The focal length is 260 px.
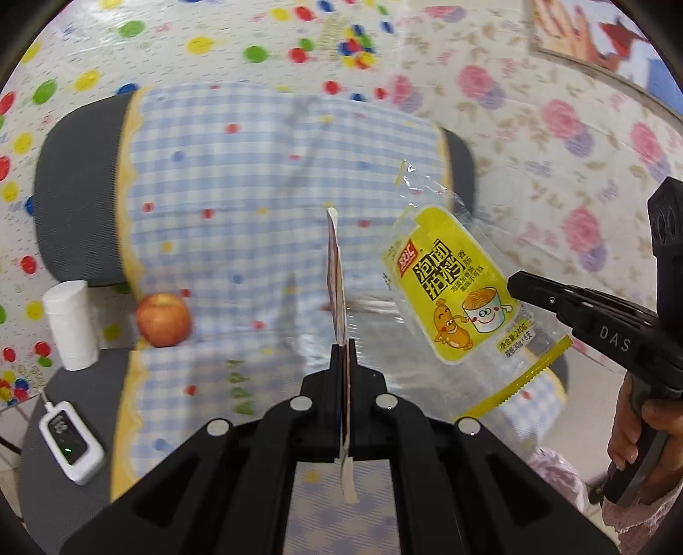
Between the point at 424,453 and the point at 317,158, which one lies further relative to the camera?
the point at 317,158

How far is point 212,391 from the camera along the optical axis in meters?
0.247

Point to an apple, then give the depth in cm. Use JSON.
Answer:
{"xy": [163, 319], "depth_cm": 27.7}

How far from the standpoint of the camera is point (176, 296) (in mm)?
323

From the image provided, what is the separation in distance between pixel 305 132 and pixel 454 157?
1.103ft

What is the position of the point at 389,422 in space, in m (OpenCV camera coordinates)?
(0.015, 0.040, 0.071)

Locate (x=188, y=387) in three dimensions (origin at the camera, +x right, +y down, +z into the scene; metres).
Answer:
(-0.171, 0.112, 0.246)

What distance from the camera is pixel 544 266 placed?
515 mm

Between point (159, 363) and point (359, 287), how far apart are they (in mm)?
350

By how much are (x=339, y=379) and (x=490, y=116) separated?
73.4 cm

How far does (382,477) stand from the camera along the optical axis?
175mm

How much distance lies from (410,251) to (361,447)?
0.195 meters

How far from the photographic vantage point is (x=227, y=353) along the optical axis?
301 mm

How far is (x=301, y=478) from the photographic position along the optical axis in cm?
17.5

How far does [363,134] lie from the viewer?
38.0 cm

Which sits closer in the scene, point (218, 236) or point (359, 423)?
point (359, 423)

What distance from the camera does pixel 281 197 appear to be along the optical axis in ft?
1.077

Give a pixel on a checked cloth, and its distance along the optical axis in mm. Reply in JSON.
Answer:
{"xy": [239, 179], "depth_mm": 292}

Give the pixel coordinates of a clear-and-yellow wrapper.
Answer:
(461, 299)

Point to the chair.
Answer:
[81,205]

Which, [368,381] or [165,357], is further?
[165,357]
